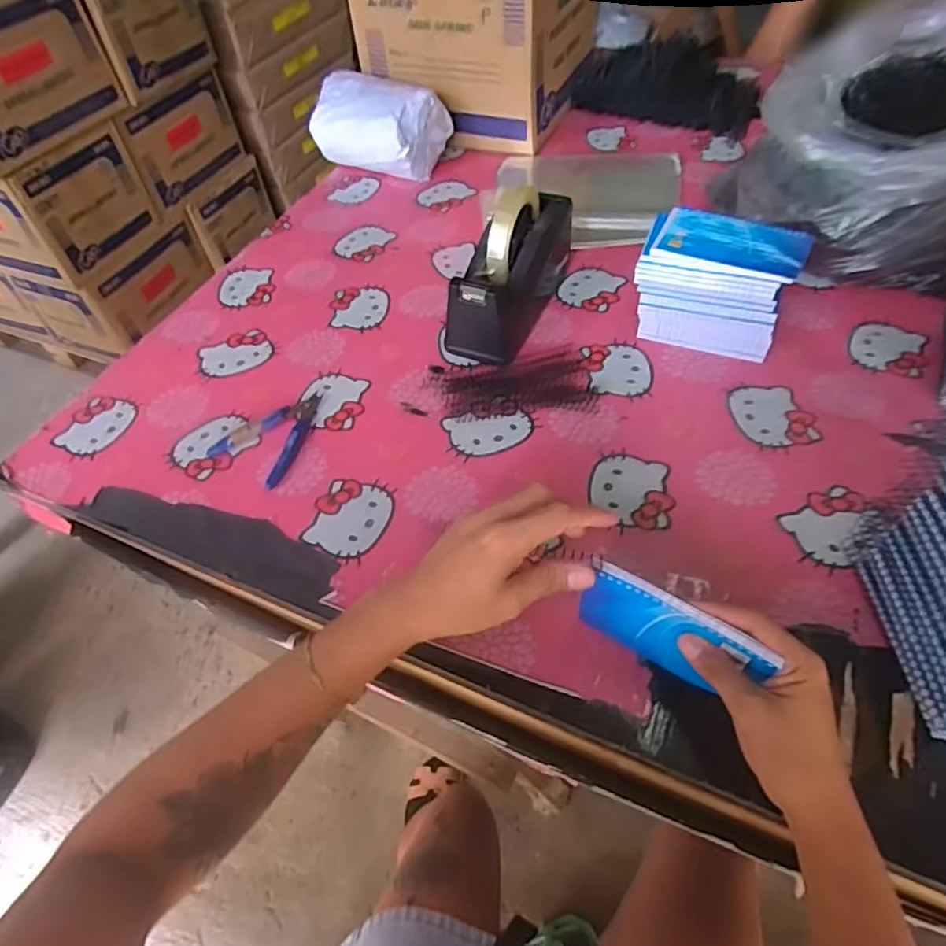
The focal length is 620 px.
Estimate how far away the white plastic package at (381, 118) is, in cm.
92.0
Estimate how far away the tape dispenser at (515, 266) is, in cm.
67.0
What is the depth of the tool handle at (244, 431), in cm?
62.2
